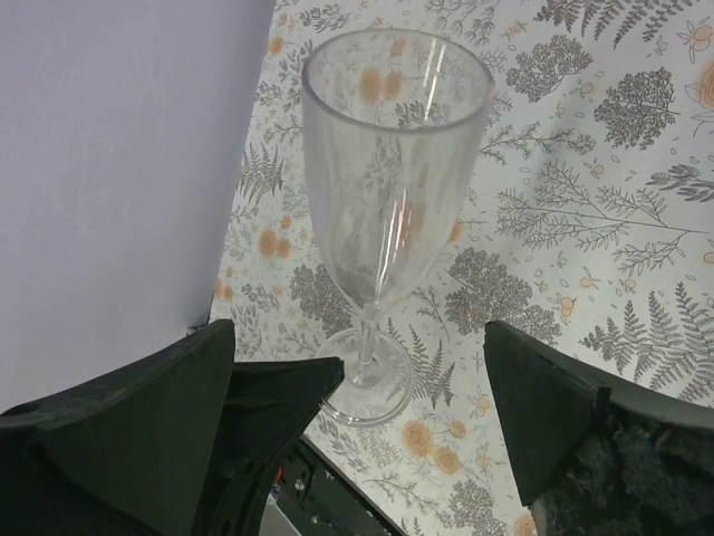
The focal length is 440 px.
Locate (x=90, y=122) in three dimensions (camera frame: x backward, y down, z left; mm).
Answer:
(-614, -214, 384)

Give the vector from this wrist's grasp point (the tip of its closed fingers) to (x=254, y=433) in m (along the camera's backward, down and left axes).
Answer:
(-0.113, 0.078, 0.063)

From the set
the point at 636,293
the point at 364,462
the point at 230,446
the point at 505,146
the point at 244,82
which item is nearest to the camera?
the point at 230,446

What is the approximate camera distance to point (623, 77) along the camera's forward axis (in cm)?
35.7

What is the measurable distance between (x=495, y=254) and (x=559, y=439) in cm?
35.7

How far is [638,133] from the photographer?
350 millimetres

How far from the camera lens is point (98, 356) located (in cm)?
75.4

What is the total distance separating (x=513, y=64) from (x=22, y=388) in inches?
32.77

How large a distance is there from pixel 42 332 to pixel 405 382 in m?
0.577

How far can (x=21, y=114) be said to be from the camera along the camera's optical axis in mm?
559

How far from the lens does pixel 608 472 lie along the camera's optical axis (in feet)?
0.241

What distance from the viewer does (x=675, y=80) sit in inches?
13.13

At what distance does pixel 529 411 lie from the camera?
10.9 centimetres

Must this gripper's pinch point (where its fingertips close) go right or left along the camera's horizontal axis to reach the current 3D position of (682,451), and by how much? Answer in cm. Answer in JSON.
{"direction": "right", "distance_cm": 4.3}

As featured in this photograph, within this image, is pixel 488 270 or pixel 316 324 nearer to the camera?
pixel 488 270

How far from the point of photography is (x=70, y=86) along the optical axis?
0.583 m

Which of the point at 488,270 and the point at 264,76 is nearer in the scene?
the point at 488,270

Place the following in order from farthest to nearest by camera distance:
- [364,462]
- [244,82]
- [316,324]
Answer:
1. [244,82]
2. [316,324]
3. [364,462]

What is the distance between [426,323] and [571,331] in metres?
0.153

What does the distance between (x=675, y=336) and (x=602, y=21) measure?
26.7 centimetres

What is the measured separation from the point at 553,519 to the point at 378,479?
485 mm

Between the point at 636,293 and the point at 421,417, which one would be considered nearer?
the point at 636,293

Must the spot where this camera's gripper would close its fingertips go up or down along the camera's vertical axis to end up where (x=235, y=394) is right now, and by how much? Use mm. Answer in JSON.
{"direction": "down", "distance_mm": 59}

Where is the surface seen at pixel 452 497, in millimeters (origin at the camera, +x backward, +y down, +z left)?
(-468, 242, -99)

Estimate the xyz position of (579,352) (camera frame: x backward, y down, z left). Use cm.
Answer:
(-38.2, 7.0, -19.2)

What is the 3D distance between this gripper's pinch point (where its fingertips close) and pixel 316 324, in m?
0.468

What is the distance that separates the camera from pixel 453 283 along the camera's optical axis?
46.5 cm
